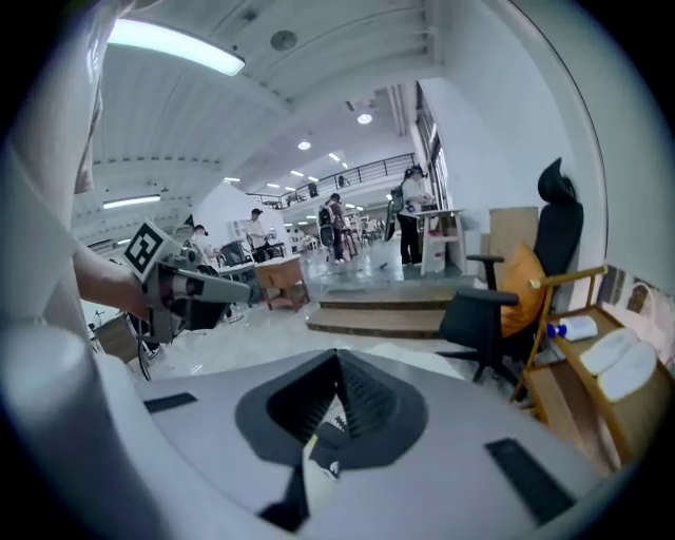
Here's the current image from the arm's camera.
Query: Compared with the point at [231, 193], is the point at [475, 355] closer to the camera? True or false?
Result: True
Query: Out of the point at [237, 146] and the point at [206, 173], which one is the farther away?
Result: Probably the point at [206, 173].
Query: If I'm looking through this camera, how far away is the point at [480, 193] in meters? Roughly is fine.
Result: It's roughly 1.2m from the lens.
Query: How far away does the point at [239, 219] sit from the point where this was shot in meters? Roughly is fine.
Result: Looks like 4.9m.
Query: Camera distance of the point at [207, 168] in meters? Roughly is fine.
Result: That's 2.2m.
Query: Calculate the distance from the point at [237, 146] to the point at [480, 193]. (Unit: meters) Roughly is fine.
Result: About 3.6m, straight-line.
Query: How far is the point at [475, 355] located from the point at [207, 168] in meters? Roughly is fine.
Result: About 4.5m.
